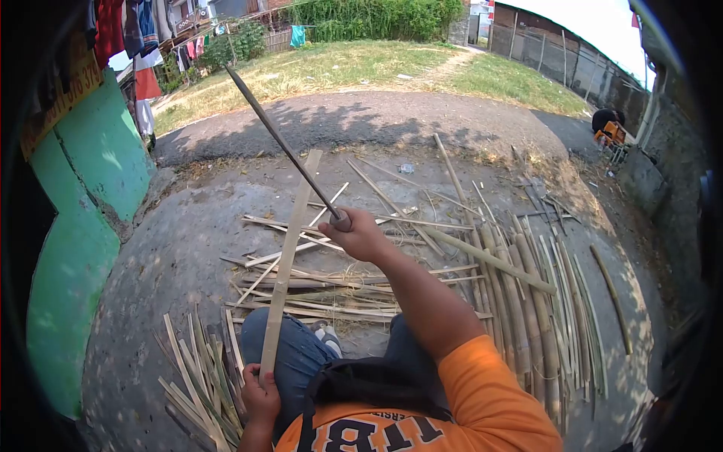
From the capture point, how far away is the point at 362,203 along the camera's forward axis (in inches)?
48.61

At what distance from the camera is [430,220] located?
1157 millimetres

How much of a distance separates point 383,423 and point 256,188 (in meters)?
1.374

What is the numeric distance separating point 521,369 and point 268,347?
37.10 inches

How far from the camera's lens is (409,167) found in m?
1.414

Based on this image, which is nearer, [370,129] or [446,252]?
[446,252]

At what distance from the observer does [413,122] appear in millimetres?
1626

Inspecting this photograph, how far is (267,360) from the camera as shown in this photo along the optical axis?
0.373m

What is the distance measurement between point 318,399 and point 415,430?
0.562 ft

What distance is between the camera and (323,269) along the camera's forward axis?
1.020m

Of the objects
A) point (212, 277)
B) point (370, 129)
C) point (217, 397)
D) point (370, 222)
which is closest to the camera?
point (370, 222)

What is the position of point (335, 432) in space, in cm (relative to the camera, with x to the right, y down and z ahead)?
(-4.2, 30.8, 25.0)

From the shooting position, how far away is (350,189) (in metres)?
1.304

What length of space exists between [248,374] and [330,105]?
79.35 inches

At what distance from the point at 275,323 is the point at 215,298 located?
2.232 feet

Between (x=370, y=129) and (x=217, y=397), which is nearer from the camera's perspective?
(x=217, y=397)

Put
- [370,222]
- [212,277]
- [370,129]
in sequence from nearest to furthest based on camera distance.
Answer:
[370,222] < [212,277] < [370,129]

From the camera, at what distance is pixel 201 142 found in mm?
1554

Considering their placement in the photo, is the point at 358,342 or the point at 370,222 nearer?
the point at 370,222

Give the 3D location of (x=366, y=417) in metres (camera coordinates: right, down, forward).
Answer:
(0.006, 0.296, 0.278)

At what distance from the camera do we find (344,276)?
0.930 meters

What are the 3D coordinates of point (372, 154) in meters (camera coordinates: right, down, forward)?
(0.066, -0.504, 1.475)

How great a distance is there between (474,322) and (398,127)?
1.567 metres
